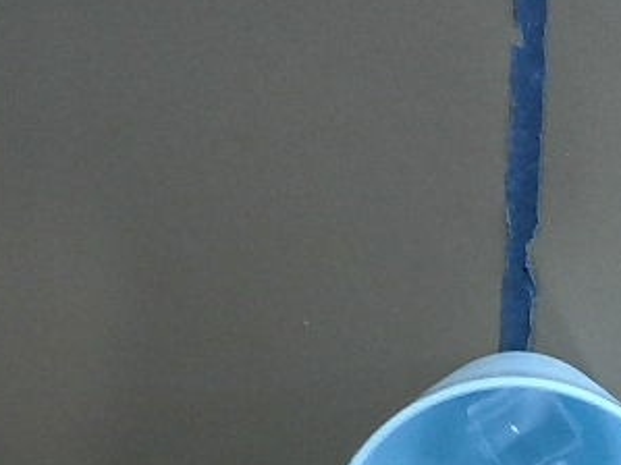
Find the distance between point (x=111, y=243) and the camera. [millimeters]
~290 millimeters.
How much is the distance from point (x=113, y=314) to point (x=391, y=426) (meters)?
~0.124 meters.
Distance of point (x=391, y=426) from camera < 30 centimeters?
Yes.
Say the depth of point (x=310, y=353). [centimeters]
~27.8 centimeters.
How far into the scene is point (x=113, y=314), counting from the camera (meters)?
~0.291 meters.
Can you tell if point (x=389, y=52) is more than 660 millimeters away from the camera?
No.
